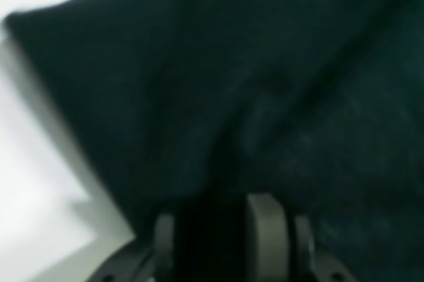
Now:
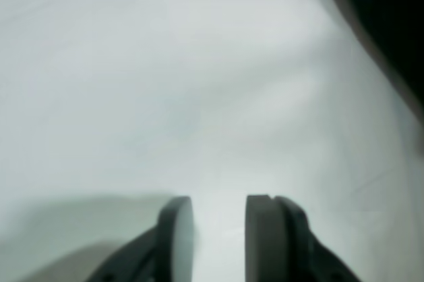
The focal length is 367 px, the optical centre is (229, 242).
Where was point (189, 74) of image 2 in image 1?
[7, 226]
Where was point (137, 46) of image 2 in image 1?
out of view
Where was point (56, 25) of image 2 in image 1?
out of view
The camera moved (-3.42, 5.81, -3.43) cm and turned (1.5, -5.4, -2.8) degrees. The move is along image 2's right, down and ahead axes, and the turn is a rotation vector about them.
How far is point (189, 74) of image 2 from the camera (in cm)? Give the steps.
Same point in image 1: (7, 226)
Lens distortion: small
Without the rotation = (7, 226) rotated by (-1.5, 5.4, 2.8) degrees = (53, 227)
Parallax in y = 227 − 74 = 153 px
Pixels from centre = 227 − 242 = -15 px
Depth = (focal length × move down − pixels from centre × move ahead) ÷ parallax = (367 × 5.81 − (-15) × (-3.43)) ÷ 153 = (2132.27 − 51.45) ÷ 153 = 2080.82 ÷ 153 = 13.6 cm
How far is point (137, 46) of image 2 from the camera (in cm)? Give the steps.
Same point in image 1: out of view, so can't triangulate
Depth ≈ 12.9 cm
